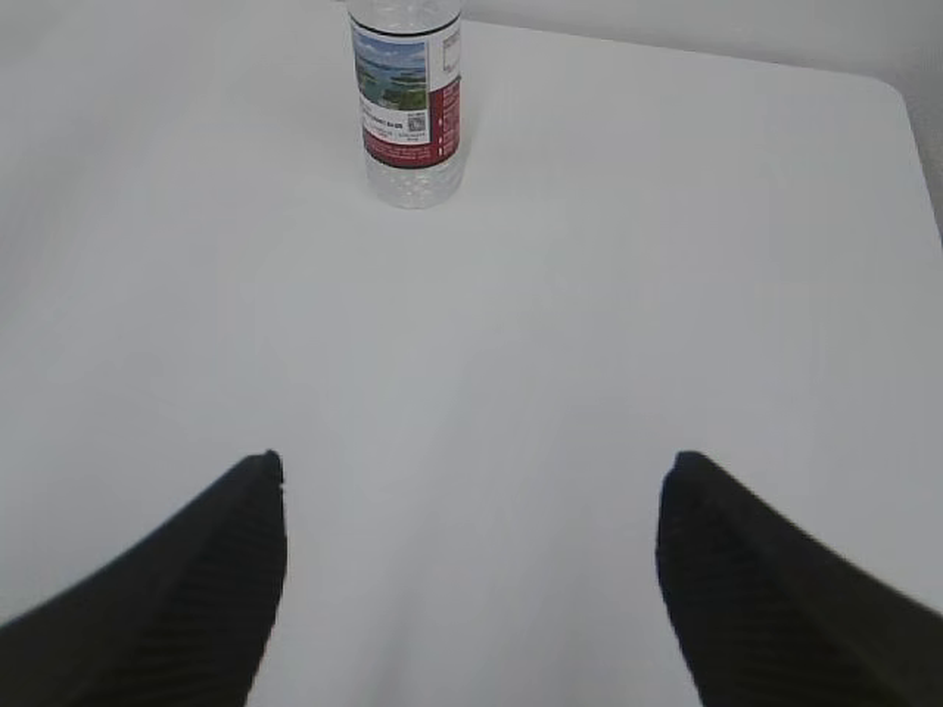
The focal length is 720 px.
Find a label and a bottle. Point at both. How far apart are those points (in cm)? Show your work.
Label: pixel (407, 72), depth ≈ 40.2 cm
Bottle: pixel (407, 40), depth ≈ 38.7 cm
Gap in the image plane ≈ 1.2 cm
Depth gap = 40.2 - 38.7 = 1.5 cm
Total distance = √(gap in the image plane² + depth gap²) = √(1.2² + 1.5²) = 1.9 cm
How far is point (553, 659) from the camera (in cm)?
31.1
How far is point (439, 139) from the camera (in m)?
0.45
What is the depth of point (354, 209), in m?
0.48
